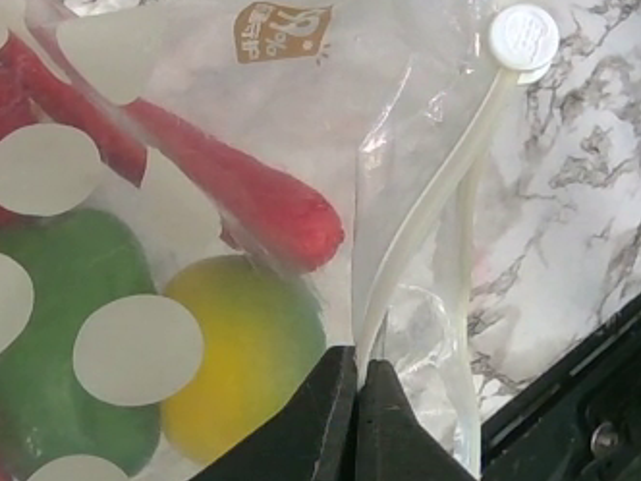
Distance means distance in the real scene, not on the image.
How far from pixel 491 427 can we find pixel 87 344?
1.151 ft

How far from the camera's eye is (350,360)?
0.136 metres

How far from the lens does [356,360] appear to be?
0.451 ft

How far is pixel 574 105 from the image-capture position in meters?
0.496

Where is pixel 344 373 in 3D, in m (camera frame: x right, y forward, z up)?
(0.004, 0.128, -0.023)

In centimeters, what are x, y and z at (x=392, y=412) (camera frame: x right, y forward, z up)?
(1.0, 10.7, -2.5)

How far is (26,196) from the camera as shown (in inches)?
7.61

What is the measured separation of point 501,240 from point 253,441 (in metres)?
0.387

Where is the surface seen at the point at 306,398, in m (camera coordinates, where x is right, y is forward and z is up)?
(-0.002, 0.114, -0.024)

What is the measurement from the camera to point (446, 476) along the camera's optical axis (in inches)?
3.28

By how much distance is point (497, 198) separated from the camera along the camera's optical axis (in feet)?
1.508

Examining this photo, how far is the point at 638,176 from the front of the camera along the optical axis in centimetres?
53.9

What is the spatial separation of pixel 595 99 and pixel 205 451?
430 millimetres

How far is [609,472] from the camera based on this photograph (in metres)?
0.526

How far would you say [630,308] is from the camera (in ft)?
1.783
